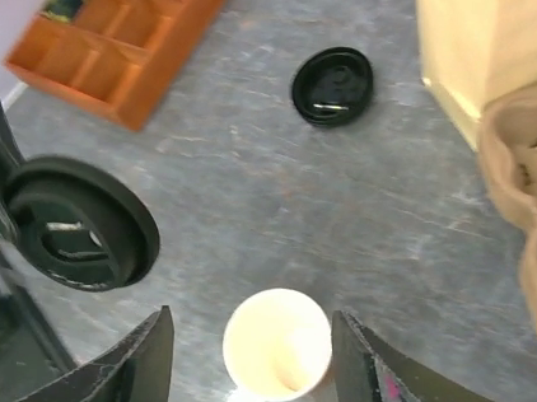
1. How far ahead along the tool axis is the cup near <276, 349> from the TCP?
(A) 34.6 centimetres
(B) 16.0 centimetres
B
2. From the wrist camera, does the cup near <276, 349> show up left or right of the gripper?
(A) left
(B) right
B
